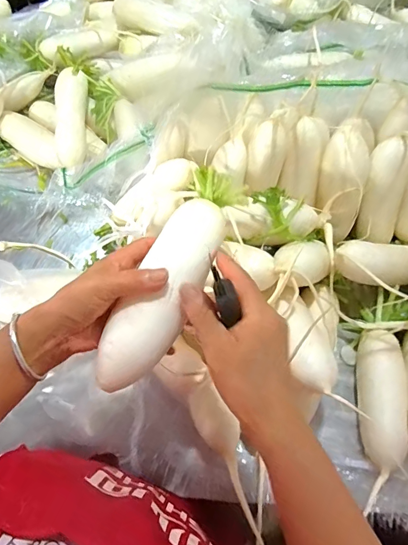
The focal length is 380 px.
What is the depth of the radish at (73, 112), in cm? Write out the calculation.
Edge pixels: (71, 67), (68, 169)
Physical size ≈ 18.0 cm
Apparent size = √((71 - 68)² + (169 - 67)²) = 102 px
Distance = focal length × physical size / apparent size = 380 × 18.0 / 102 = 67.1 cm
